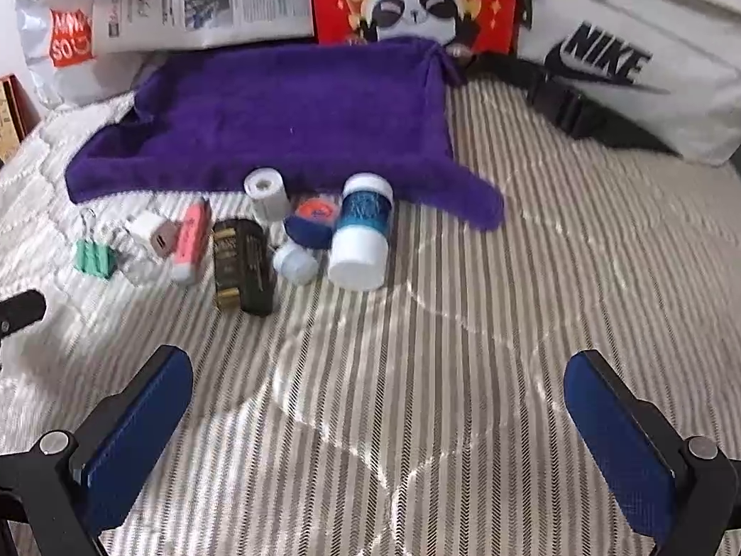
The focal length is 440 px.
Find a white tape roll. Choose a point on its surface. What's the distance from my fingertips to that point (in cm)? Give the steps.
Where the fingertips would meet: pixel (382, 348), depth ~ 12.9 cm
White tape roll: pixel (267, 190), depth ~ 31.3 cm
Ahead = object depth - fingertip depth = 31.3 - 12.9 = 18.4 cm
Right of the fingertips ~ -8.2 cm
Down from the fingertips ~ -6.3 cm
Total distance = sqrt(ahead**2 + right**2 + down**2) = sqrt(18.4**2 + (-8.2)**2 + (-6.3)**2) = 21.1 cm
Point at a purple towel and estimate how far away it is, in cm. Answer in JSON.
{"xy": [292, 112], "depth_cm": 42.5}
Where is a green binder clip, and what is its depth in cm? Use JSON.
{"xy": [95, 259], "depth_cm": 29.8}
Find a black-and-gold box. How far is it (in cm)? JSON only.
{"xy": [243, 265], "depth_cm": 28.4}
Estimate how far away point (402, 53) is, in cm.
44.7
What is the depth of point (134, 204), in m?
0.35
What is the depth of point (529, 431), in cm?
21.3
